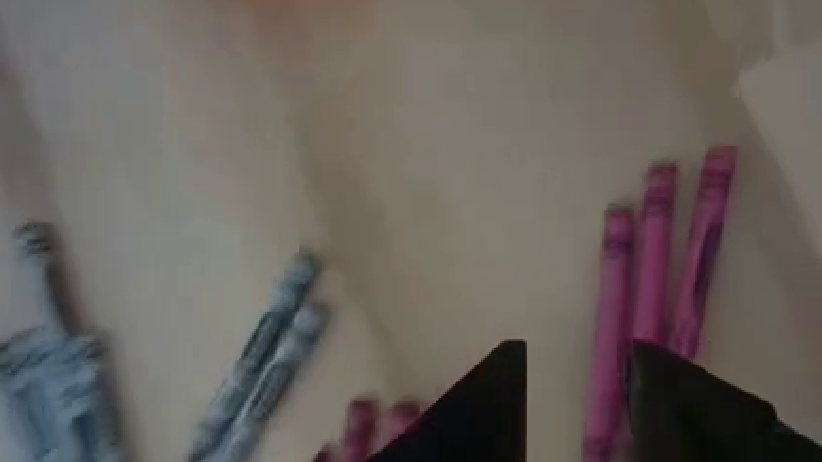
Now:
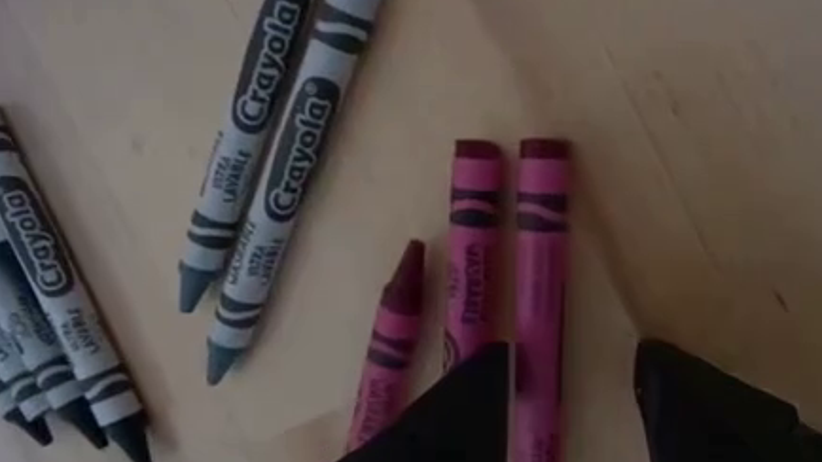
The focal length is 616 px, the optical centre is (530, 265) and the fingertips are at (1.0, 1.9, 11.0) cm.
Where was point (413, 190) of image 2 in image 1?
[327, 419]
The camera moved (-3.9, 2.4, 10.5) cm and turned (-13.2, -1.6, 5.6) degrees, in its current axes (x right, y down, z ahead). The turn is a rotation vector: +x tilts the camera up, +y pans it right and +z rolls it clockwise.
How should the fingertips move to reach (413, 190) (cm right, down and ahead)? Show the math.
Same point in image 1: (327, 419)
Lens distortion: small
With the camera's turn undone = (327, 419) rotated by (13.2, 1.6, -5.6) degrees = (361, 291)
Parallax in y = 291 - 190 = 101 px
Pixels from centre = 291 - 265 = 26 px
Depth = (focal length * move down - pixels from centre * move ahead) / parallax = (616 * 2.4 - 26 * 10.5) / 101 = (1478.4 - 273) / 101 = 1205.4 / 101 = 11.9 cm
Right of the camera = (x - centre x) * depth / focal length = (413 - 530) * 11.9 / 616 = -2.3 cm
Down from the camera = (y - centre y) * depth / focal length = (190 - 265) * 11.9 / 616 = -1.4 cm
Offset = (right, down, depth) - fingertips = (-2.3, -1.4, 11.9) - (1.0, 1.9, 11.0) = (-3.3, -3.3, 0.9) cm
Would the fingertips close on that exact spot? no
